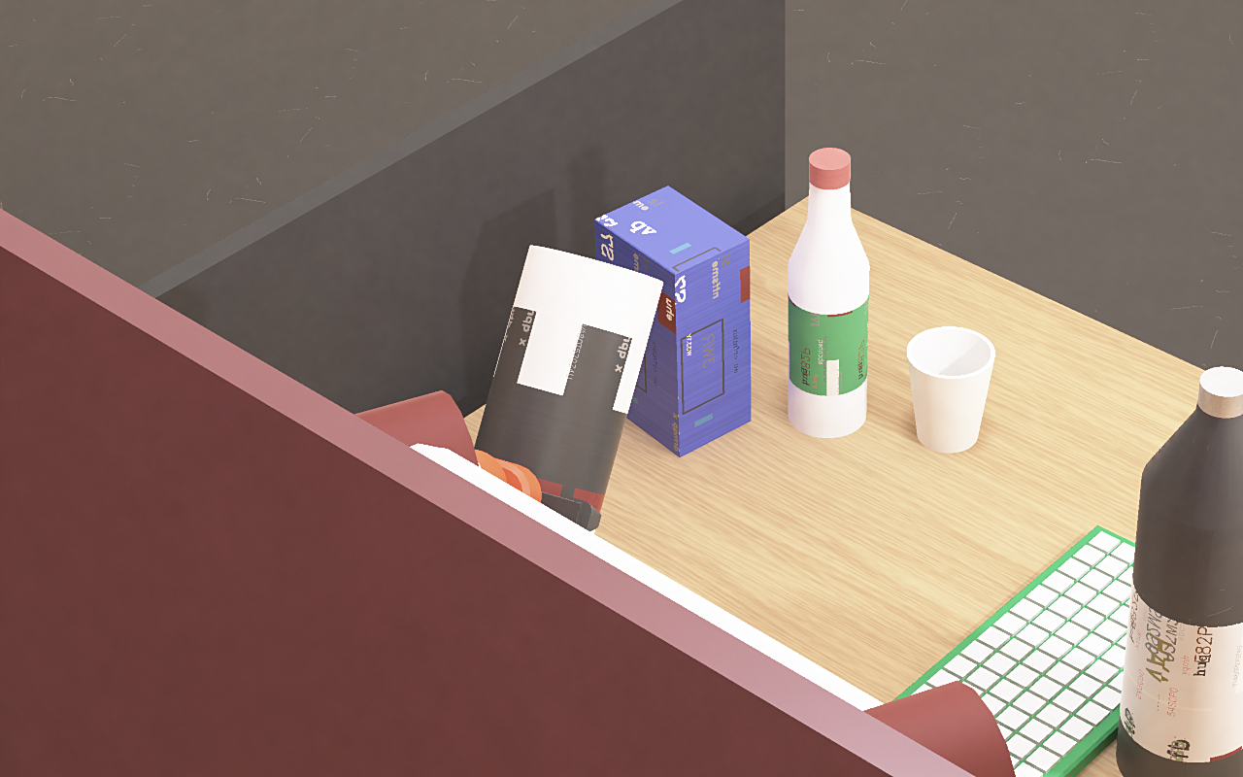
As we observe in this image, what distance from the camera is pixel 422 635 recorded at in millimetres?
1282

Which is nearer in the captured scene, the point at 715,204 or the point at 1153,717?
the point at 1153,717

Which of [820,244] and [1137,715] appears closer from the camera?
[1137,715]

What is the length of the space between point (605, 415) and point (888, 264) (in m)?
0.64

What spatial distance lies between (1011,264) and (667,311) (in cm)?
144.1

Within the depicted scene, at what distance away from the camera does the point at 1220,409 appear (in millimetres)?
1744

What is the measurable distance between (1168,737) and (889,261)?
2.118 feet

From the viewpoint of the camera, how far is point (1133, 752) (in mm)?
1901

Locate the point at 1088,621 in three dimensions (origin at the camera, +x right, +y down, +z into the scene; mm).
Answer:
(322, 160, 2023)

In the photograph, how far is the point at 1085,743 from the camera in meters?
1.93

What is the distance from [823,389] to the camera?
219.8cm

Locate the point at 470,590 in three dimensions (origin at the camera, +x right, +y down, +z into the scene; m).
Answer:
(-0.064, 0.085, 1.236)

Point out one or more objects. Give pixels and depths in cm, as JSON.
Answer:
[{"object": "bottle", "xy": [1189, 598], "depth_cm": 179.8}, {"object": "box", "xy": [688, 320], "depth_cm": 214.3}]

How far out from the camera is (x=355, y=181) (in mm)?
2132

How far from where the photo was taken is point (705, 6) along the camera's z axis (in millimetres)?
2355

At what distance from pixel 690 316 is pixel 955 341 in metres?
0.21

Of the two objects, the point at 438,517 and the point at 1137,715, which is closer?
the point at 438,517

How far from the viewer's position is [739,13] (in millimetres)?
2393
